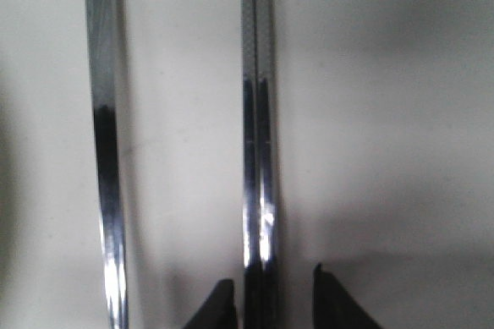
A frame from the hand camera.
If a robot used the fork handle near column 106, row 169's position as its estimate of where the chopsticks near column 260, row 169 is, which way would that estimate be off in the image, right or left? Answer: left
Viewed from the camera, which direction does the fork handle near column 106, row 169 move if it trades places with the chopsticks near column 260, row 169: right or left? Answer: right
